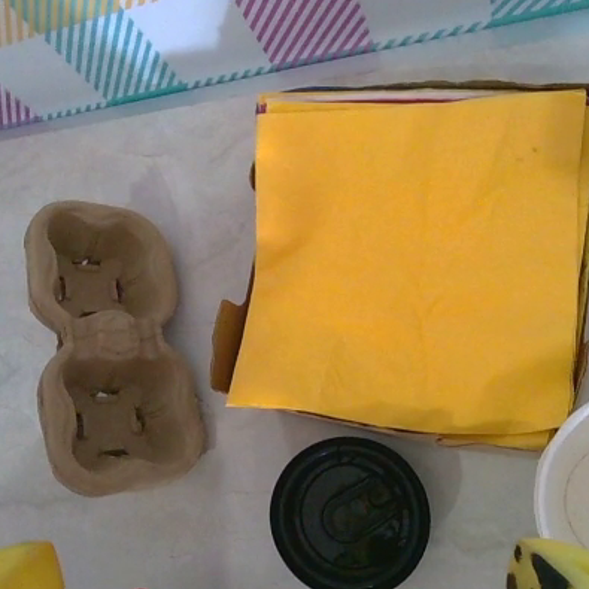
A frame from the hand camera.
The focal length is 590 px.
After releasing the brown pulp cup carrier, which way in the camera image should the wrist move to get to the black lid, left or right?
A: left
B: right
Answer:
B
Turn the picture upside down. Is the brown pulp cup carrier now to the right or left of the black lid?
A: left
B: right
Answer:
B
